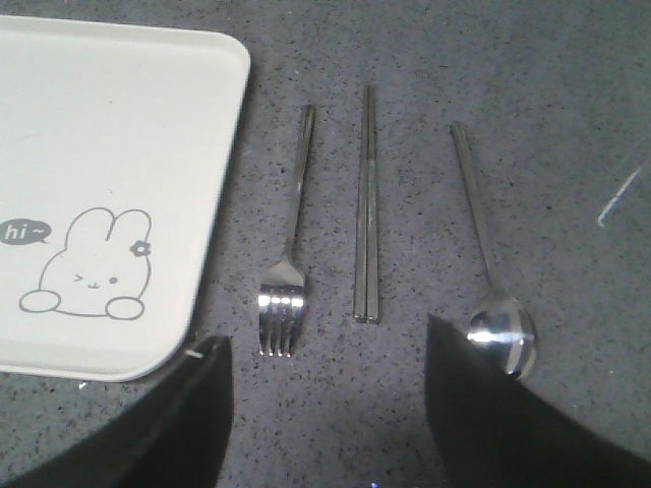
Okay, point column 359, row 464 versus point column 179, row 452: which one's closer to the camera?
Point column 179, row 452
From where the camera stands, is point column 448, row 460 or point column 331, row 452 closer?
Point column 448, row 460
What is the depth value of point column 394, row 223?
312 mm
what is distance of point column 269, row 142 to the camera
345 mm
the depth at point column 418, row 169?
336 mm
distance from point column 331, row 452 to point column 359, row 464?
14 mm
